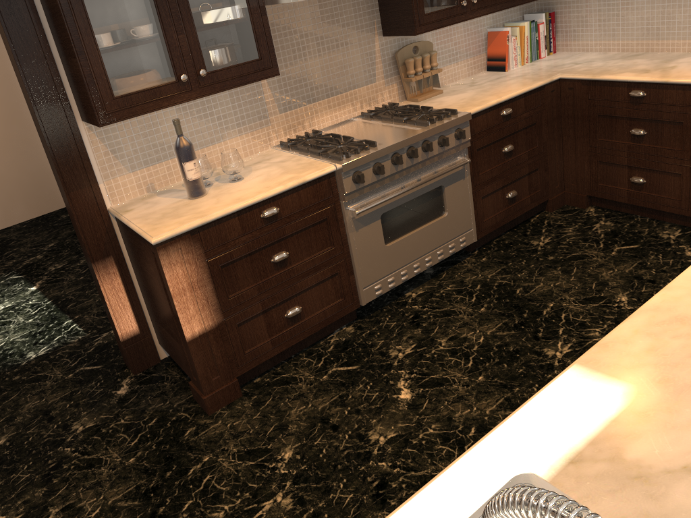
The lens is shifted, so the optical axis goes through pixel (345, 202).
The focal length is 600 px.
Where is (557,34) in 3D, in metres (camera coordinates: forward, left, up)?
(4.41, -1.57, 1.24)

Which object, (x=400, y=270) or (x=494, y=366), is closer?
(x=494, y=366)

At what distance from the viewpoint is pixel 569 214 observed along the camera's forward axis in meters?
3.98

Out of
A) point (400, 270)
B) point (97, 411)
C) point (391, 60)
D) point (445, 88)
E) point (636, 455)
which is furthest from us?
point (445, 88)

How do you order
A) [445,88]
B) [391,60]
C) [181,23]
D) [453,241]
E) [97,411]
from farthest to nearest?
[445,88]
[391,60]
[453,241]
[97,411]
[181,23]

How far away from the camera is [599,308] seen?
2.97 metres

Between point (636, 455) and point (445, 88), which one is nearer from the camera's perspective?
point (636, 455)

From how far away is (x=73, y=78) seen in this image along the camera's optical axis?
2580 millimetres

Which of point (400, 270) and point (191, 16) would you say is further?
point (400, 270)

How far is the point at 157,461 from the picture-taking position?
99.5 inches

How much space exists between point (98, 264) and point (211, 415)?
92 cm

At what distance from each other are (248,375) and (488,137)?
191cm

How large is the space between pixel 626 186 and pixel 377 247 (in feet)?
5.67

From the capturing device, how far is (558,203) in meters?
4.07

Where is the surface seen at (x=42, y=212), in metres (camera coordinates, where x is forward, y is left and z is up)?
(6.00, 3.05, -0.10)

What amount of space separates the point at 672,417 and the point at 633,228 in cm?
279

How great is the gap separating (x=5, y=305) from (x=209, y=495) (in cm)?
271

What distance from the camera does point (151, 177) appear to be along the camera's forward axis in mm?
2988

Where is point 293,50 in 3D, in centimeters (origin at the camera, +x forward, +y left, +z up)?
(332, 29, 85)

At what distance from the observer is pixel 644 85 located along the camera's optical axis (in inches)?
134

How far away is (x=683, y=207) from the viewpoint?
3480mm

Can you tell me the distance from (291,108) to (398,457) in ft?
6.36

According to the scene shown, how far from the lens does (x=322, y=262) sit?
9.77 ft
